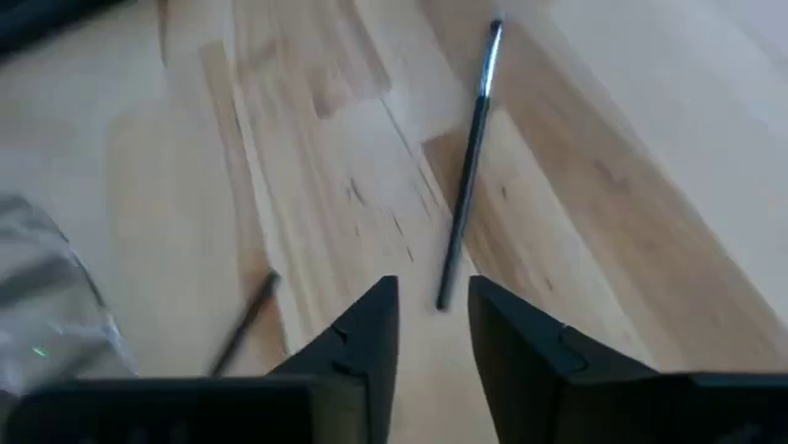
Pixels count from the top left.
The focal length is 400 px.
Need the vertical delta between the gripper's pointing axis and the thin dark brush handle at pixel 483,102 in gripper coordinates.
Up by 42 millimeters
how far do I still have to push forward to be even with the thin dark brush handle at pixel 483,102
102 millimeters
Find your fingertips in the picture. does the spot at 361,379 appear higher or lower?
Lower
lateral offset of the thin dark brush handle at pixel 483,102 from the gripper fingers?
Right by 28 millimeters
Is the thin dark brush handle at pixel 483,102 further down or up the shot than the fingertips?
Up
